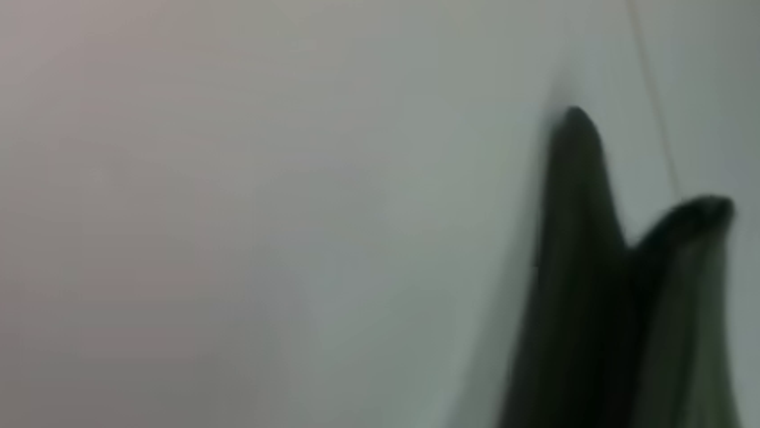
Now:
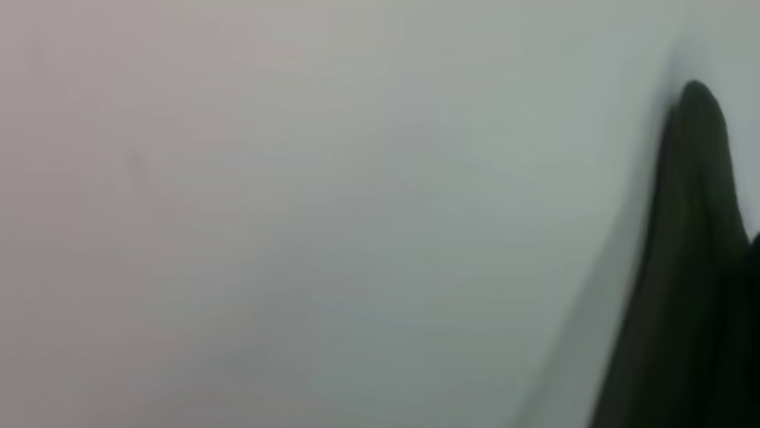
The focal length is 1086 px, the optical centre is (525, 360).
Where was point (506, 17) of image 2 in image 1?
[410, 52]
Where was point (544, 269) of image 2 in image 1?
[450, 270]
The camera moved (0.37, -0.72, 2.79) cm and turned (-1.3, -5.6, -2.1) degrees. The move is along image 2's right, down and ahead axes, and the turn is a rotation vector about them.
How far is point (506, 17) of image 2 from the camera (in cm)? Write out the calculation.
In image 1: (410, 52)
Lens distortion: small
Without the rotation = (410, 52) rotated by (1.3, 5.6, 2.1) degrees = (528, 25)
Disparity in x = 528 - 506 = 22 px
Pixels from centre = 528 - 525 = 3 px
Depth = (focal length × move right - pixels from centre × move ahead) / disparity = (1086 × 0.37 - 3 × 2.79) / 22 = (401.82 - 8.37) / 22 = 393.45 / 22 = 17.9 cm
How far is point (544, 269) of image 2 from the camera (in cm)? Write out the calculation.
In image 1: (450, 270)
Lens distortion: small
Without the rotation = (450, 270) rotated by (1.3, 5.6, 2.1) degrees = (560, 245)
Disparity in y = 245 - 269 = -24 px
Pixels from centre = 245 - 360 = -115 px
Depth = (focal length × move down - pixels from centre × move ahead) / disparity = (1086 × (-0.72) - (-115) × 2.79) / (-24) = (-781.92 - (-320.85)) / (-24) = -461.07 / (-24) = 19.2 cm
